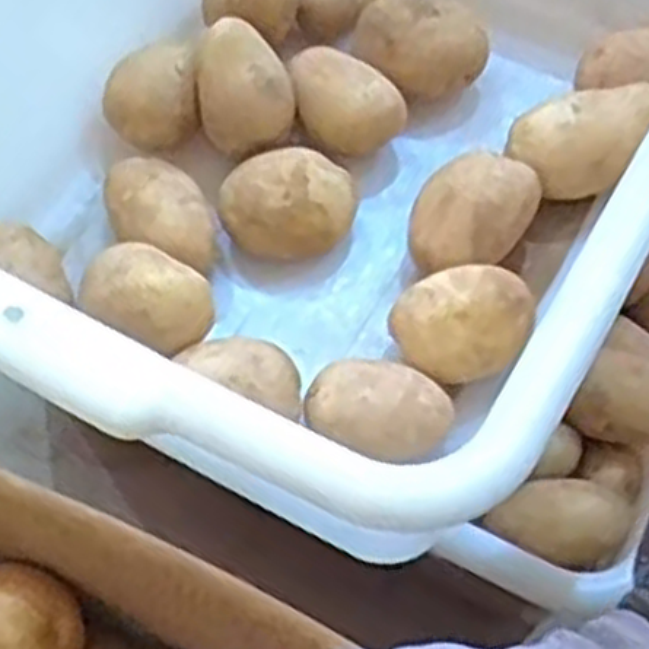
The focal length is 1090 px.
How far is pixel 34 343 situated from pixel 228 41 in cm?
29.6

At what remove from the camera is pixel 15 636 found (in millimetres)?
455

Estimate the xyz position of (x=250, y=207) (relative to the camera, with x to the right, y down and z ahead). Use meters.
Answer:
(-0.042, -0.066, 0.615)

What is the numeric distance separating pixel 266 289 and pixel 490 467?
0.29 m

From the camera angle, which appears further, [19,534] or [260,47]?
[260,47]

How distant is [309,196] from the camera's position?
61.5 centimetres

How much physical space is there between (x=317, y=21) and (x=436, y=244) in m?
0.20

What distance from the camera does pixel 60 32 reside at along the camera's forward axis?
0.63 meters

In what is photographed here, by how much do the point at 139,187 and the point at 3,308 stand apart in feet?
0.75

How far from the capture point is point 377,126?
65.0cm

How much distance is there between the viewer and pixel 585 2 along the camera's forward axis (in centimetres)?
75.3

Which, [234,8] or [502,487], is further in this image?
[234,8]

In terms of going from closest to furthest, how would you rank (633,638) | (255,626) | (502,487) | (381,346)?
1. (633,638)
2. (502,487)
3. (255,626)
4. (381,346)

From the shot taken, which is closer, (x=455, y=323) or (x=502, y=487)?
(x=502, y=487)

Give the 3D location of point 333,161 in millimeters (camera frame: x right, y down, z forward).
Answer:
(5, -99, 656)

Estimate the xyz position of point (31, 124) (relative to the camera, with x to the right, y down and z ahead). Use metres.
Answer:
(-0.170, -0.116, 0.626)

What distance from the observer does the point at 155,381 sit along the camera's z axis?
384mm

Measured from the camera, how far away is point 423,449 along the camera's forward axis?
554 millimetres

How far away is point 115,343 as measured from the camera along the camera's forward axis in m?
0.39

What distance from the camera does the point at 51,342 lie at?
1.281ft

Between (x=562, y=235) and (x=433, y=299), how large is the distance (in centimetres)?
12.0

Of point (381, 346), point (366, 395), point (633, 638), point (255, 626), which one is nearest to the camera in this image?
point (633, 638)
